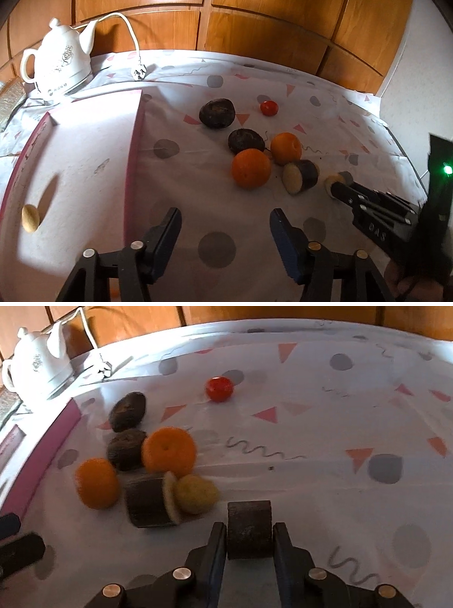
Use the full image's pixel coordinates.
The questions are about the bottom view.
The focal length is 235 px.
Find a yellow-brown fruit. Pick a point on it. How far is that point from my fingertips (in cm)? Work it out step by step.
Where the fingertips would meet: pixel (250, 531), depth ~ 12.9 cm
Yellow-brown fruit: pixel (197, 494), depth ~ 13.9 cm
Ahead = object depth - fingertip depth = 13.9 - 12.9 = 1.0 cm
Right of the fingertips ~ -3.2 cm
Down from the fingertips ~ -2.0 cm
Distance = sqrt(ahead**2 + right**2 + down**2) = sqrt(1.0**2 + (-3.2)**2 + (-2.0)**2) = 3.9 cm
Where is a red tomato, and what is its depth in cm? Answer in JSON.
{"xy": [220, 388], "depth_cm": 23.1}
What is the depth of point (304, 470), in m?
0.17
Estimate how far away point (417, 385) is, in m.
0.24
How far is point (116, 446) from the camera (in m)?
0.18
